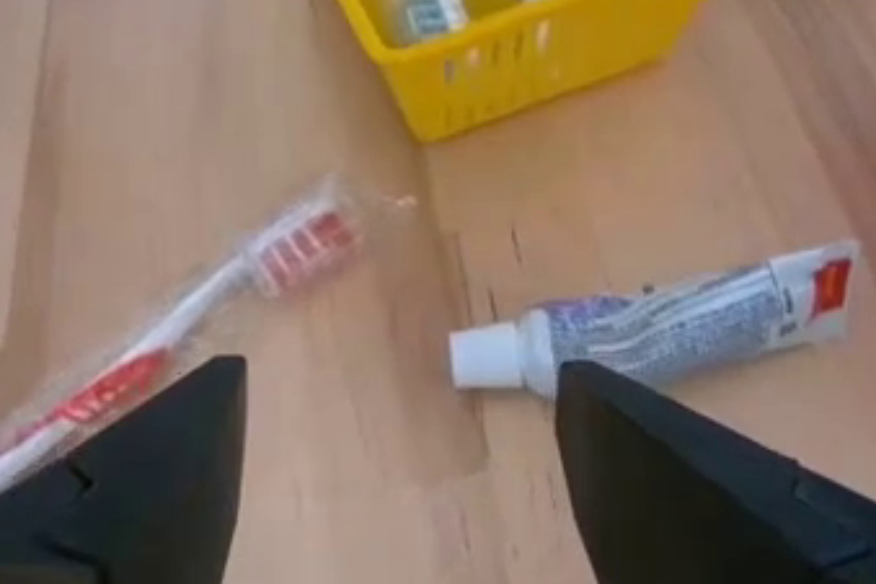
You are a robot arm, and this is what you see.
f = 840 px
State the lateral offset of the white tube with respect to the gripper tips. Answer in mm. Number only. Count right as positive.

+68

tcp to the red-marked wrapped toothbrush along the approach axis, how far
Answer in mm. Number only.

119

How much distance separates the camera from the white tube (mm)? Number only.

207

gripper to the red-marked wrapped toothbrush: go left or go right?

left

